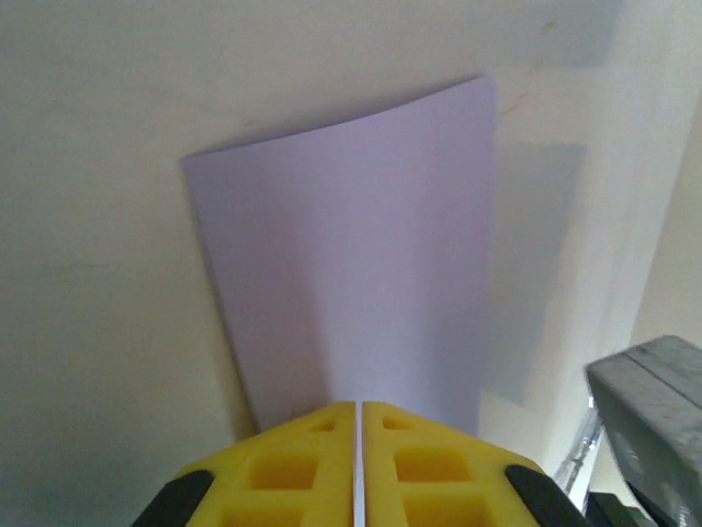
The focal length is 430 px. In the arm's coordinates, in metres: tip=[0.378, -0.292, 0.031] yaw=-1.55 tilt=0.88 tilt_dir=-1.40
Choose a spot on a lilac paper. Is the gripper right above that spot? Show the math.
Lilac paper: at (344, 231)
Where the gripper would land: (325, 405)
Gap right in the image ≈ 0.007 m
Gap up in the image ≈ 0.040 m
Image right, in the arm's axes = (cos(yaw), sin(yaw)) = (cos(-1.55), sin(-1.55)) = (0.021, -1.000)
Image up, in the arm's axes = (-sin(yaw), cos(yaw)) = (1.000, 0.021)
Move = gap right × image right + gap up × image up = 0.007 × (0.021, -1.000) + 0.040 × (1.000, 0.021) = (0.040, -0.006) m
Target = tip + move = (0.378, -0.292) + (0.040, -0.006) = (0.418, -0.298) m
Distance to move = √(0.040² + (-0.006)²) = 0.040 m
Lined up (within 0.02 m)? 0.040 ≥ 0.02, so no
